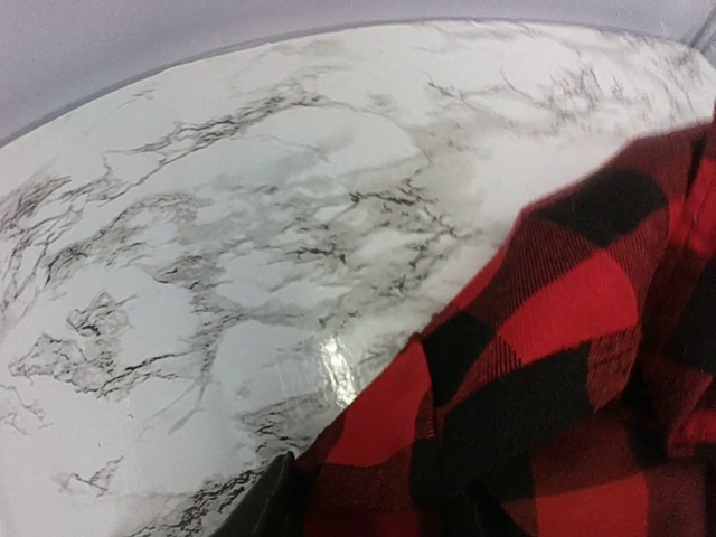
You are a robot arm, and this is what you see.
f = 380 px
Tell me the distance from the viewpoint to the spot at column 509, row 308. around 8.5cm
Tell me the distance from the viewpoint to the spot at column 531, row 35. around 23.2cm
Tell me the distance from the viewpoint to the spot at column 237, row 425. around 11.7cm
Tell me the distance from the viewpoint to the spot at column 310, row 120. around 17.3cm
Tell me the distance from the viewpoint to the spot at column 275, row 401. around 12.1cm
